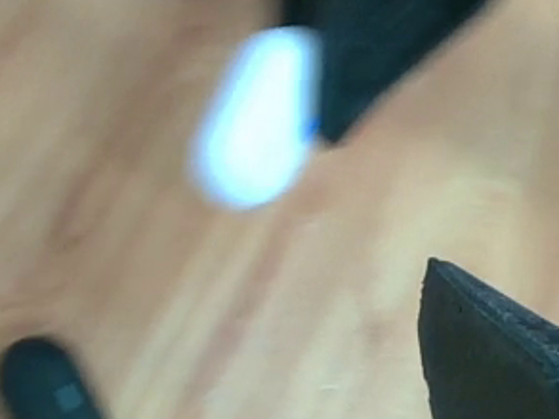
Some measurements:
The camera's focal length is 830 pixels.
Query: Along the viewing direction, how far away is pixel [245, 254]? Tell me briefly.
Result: Somewhere near 422 millimeters.
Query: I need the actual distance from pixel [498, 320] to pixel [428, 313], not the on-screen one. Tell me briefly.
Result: About 30 millimeters.
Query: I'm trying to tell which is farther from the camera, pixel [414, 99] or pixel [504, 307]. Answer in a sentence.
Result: The farther one is pixel [414, 99].
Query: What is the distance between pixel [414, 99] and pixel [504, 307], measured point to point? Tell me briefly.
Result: approx 371 millimeters
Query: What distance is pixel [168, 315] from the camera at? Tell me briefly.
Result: Around 401 millimeters.
